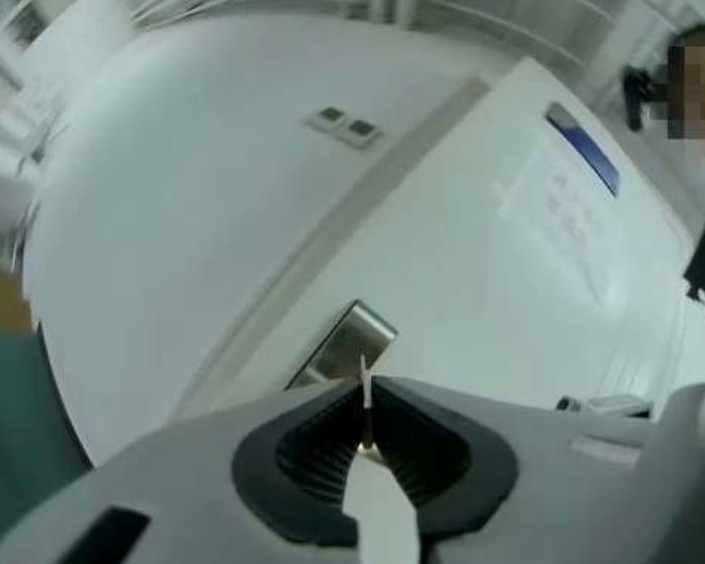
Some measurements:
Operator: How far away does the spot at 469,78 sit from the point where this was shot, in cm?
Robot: around 57.2 cm
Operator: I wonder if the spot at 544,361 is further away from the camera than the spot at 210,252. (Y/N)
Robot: N
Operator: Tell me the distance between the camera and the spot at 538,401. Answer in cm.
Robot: around 28.4 cm
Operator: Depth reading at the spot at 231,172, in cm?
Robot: around 53.2 cm
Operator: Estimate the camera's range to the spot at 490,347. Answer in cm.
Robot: around 29.2 cm
